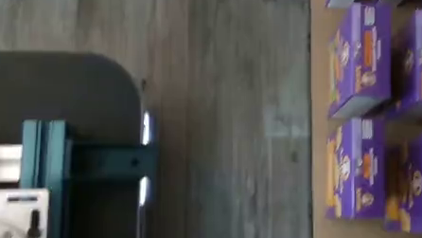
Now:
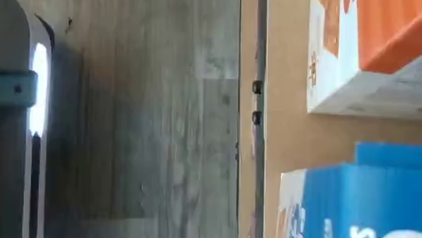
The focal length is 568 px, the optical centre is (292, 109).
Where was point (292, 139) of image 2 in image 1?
out of view
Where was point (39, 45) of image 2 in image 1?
[145, 117]
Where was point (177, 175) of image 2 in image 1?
[248, 236]
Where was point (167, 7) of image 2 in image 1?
[236, 67]
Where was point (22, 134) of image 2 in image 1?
[136, 205]
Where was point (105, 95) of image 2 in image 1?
[177, 155]
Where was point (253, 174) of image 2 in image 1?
[328, 235]
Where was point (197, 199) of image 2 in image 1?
out of view
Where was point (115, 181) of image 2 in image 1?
out of view
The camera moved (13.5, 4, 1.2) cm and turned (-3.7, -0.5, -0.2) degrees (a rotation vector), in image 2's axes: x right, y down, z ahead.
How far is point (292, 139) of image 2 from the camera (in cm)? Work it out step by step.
Match in image 1: out of view, so can't triangulate
Depth ≈ 31.9 cm
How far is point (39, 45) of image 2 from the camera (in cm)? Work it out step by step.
Match in image 1: (145, 117)
Lens distortion: small
Without the rotation = (145, 117) rotated by (3.7, 0.5, 0.2) degrees = (150, 80)
Shift in x = 150 − 39 = 111 px
Pixels from centre = 150 − 292 = -142 px
Depth = (focal length × move right − pixels from centre × move ahead) / shift = (568 × 13.5 − (-142) × 1.2) / 111 = (7668 − (-170.4)) / 111 = 7838.4 / 111 = 70.6 cm
